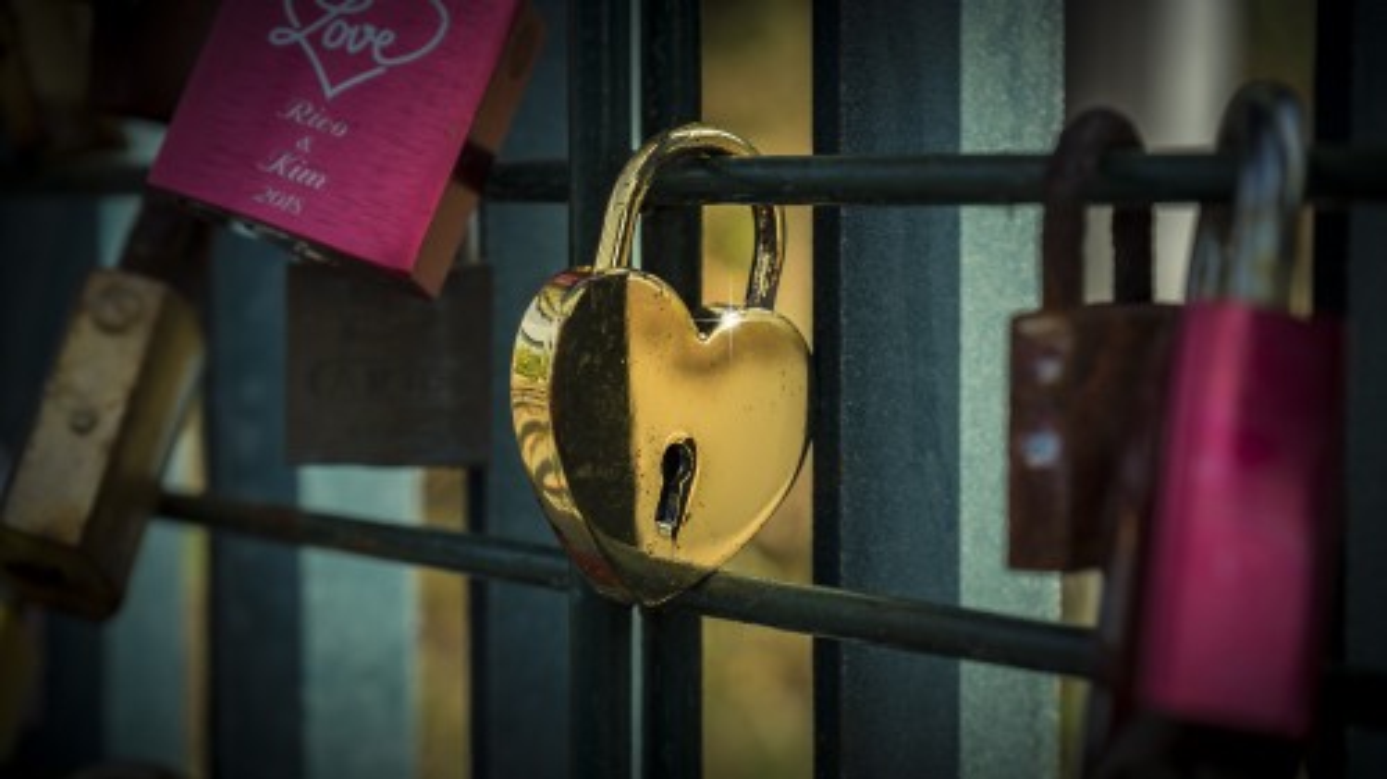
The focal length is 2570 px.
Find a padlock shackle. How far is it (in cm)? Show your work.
Position in the image: (1258, 203)
Edges: (1238, 298), (1277, 84)
Size in the image = √((1277 - 1238)² + (298 - 84)²) = 218 px
Actual size ≈ 2.5 cm
Depth = focal length × actual size / size in the image = 2570 × 2.5 / 218 = 29.5 cm
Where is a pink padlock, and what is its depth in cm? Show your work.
Position in the image: (1246, 461)
Edges: (1230, 727), (1269, 84)
Size in the image = √((1269 - 1230)² + (727 - 84)²) = 644 px
Actual size ≈ 7.2 cm
Depth = focal length × actual size / size in the image = 2570 × 7.2 / 644 = 28.7 cm
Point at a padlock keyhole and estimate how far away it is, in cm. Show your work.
Position in the image: (675, 486)
Edges: (667, 536), (683, 439)
Size in the image = √((683 - 667)² + (536 - 439)²) = 98 px
Actual size ≈ 1.4 cm
Depth = focal length × actual size / size in the image = 2570 × 1.4 / 98 = 36.7 cm
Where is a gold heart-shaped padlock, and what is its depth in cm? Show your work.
Position in the image: (661, 403)
Edges: (644, 602), (672, 131)
Size in the image = √((672 - 644)² + (602 - 131)²) = 472 px
Actual size ≈ 6.6 cm
Depth = focal length × actual size / size in the image = 2570 × 6.6 / 472 = 35.9 cm
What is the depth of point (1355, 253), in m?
0.375
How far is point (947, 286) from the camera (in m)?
0.408
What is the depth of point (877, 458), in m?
0.403
